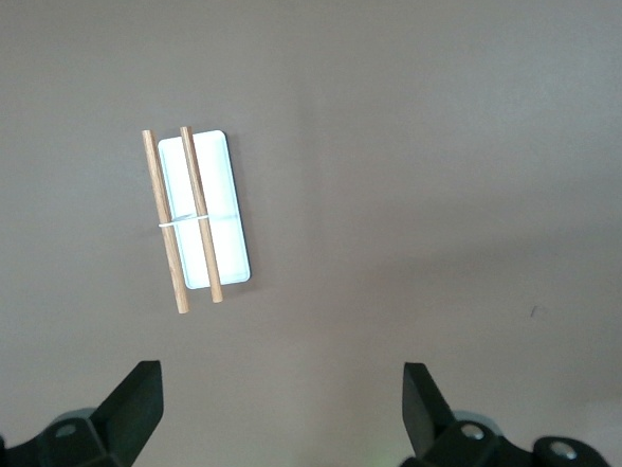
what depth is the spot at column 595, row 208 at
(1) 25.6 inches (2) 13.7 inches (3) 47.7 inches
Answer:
1
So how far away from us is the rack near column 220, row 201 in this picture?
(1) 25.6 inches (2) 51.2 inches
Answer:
1
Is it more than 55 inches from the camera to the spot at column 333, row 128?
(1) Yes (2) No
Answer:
2
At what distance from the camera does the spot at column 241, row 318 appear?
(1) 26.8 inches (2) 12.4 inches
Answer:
1
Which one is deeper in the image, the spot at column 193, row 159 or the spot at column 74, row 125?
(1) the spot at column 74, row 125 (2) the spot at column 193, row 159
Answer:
1
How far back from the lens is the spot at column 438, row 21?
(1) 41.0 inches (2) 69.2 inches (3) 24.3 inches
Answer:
3
